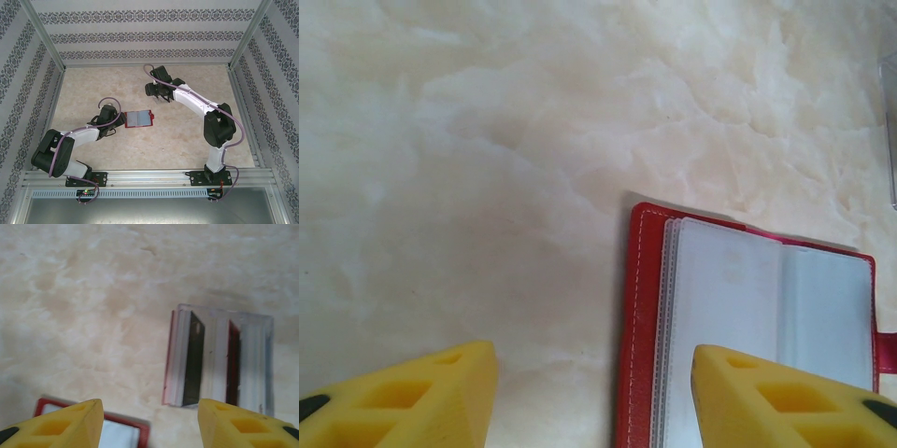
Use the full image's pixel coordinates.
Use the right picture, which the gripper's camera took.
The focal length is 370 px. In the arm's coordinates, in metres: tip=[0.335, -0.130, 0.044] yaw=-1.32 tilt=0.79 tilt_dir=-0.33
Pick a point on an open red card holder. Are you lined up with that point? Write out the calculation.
Open red card holder: pixel (640, 308)
Spot straight below the gripper: (548, 345)
Gap right in the image ≈ 0.034 m
Gap up in the image ≈ 0.012 m
Image right, in the arm's axes = (cos(yaw), sin(yaw)) = (cos(-1.32), sin(-1.32)) = (0.248, -0.969)
Image up, in the arm's axes = (-sin(yaw), cos(yaw)) = (0.969, 0.248)
Move = gap right × image right + gap up × image up = 0.034 × (0.248, -0.969) + 0.012 × (0.969, 0.248) = (0.020, -0.030) m
Target = tip + move = (0.335, -0.130) + (0.020, -0.030) = (0.355, -0.160) m
Length of the move = √(0.020² + (-0.030)²) = 0.036 m
Lined up (within 0.02 m)? 0.036 ≥ 0.02, so no
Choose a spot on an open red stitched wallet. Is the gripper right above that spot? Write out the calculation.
Open red stitched wallet: pixel (729, 298)
Spot straight below the gripper: (548, 345)
Gap right in the image ≈ 0.075 m
Gap up in the image ≈ 0.016 m
Image right, in the arm's axes = (cos(yaw), sin(yaw)) = (cos(-1.32), sin(-1.32)) = (0.248, -0.969)
Image up, in the arm's axes = (-sin(yaw), cos(yaw)) = (0.969, 0.248)
Move = gap right × image right + gap up × image up = 0.075 × (0.248, -0.969) + 0.016 × (0.969, 0.248) = (0.034, -0.069) m
Target = tip + move = (0.335, -0.130) + (0.034, -0.069) = (0.369, -0.199) m
Length of the move = √(0.034² + (-0.069)²) = 0.077 m
Lined up (within 0.02 m)? 0.077 ≥ 0.02, so no
